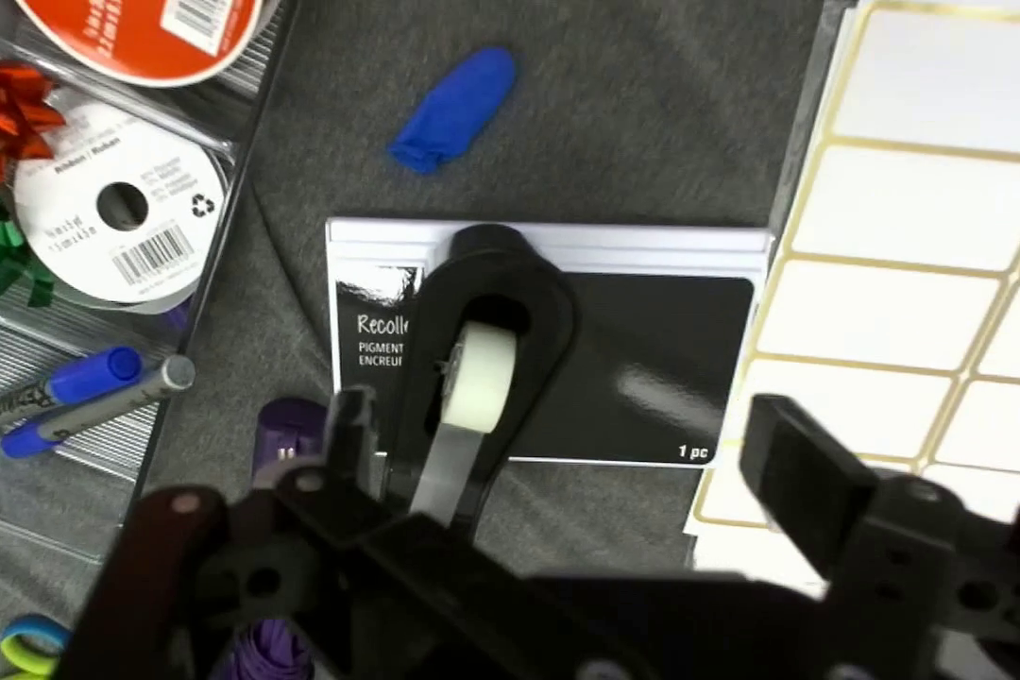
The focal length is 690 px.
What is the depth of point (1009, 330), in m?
0.326
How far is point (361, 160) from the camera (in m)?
0.312
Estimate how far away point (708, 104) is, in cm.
29.0
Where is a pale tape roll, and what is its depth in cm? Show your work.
Location: (131, 265)
Edges: (78, 290), (150, 123)
Size in the image = √((150 − 78)² + (290 − 123)²) = 182 px
True size ≈ 7.9 cm
Depth = focal length × true size ÷ size in the image = 690 × 7.9 ÷ 182 = 30.0 cm
